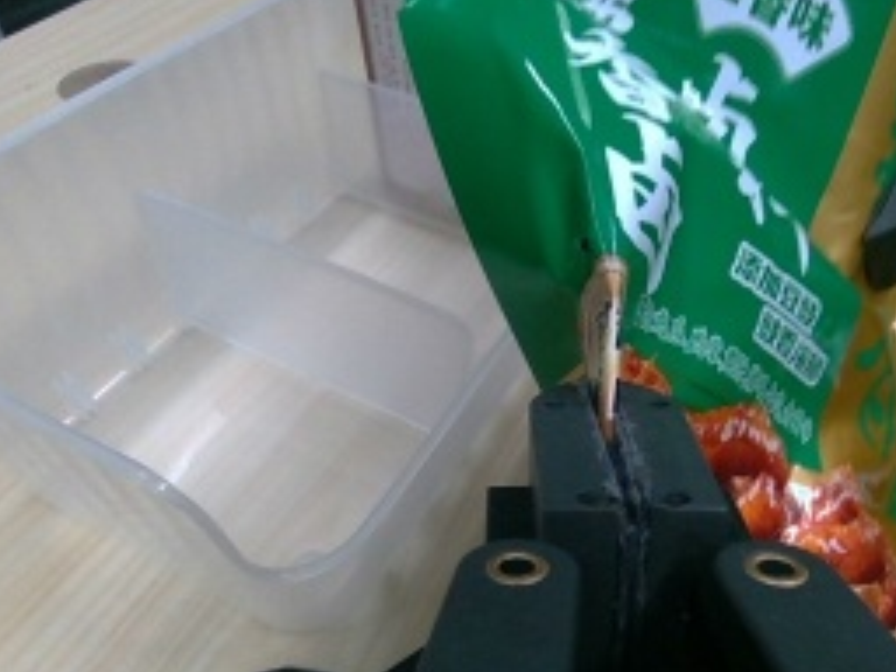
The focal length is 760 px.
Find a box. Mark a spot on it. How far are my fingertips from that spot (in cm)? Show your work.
Where the fingertips would meet: pixel (600, 442), depth: about 11.2 cm
Box: pixel (180, 299), depth: about 28.1 cm
Ahead = object depth - fingertip depth = 28.1 - 11.2 = 16.9 cm
Right of the fingertips: about -14.0 cm
Down from the fingertips: about -4.3 cm
Straight-line distance = sqrt(ahead^2 + right^2 + down^2) = sqrt(16.9^2 + (-14.0)^2 + (-4.3)^2) = 22.4 cm
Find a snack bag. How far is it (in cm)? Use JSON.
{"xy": [677, 117], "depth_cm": 13.9}
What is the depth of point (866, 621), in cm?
6.3
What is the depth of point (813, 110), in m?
0.155
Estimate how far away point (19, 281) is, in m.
0.230
